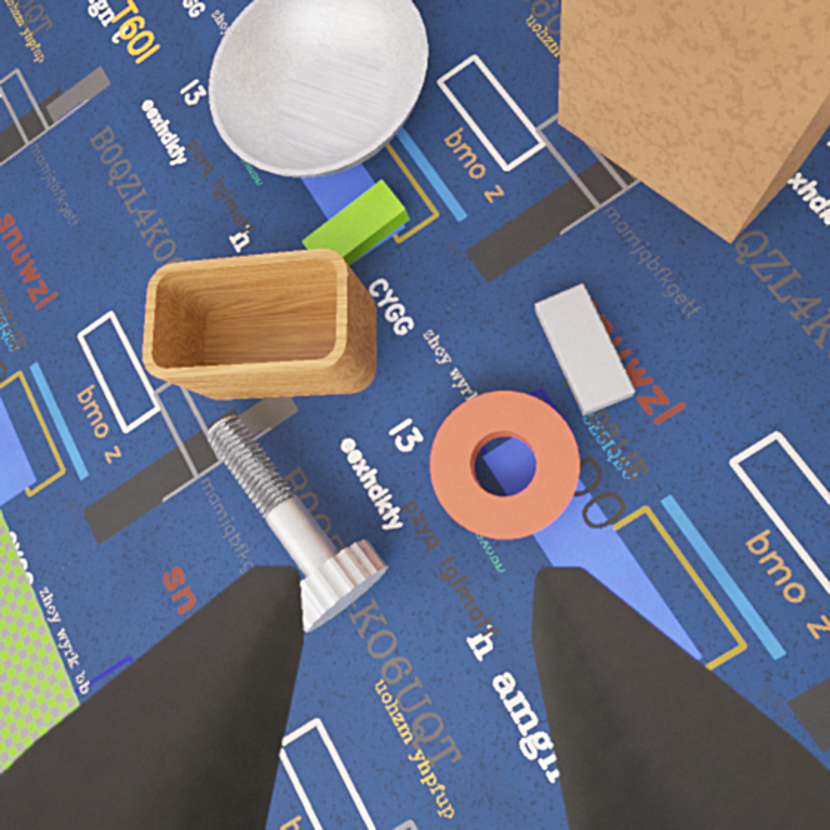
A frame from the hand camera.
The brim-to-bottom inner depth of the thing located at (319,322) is 0.05m.
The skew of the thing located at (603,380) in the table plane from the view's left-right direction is 69°.
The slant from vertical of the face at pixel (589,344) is 90°.
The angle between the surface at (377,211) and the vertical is 90°.
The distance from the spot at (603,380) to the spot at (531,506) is 0.07m.
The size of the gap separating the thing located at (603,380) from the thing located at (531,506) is 0.01m.
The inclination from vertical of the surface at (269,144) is 50°.
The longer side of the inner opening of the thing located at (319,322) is 0.10m.
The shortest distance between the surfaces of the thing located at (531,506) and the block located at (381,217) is 0.11m.
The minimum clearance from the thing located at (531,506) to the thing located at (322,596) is 0.04m.
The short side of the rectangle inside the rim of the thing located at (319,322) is 0.05m.
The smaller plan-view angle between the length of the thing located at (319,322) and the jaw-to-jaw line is 0°.
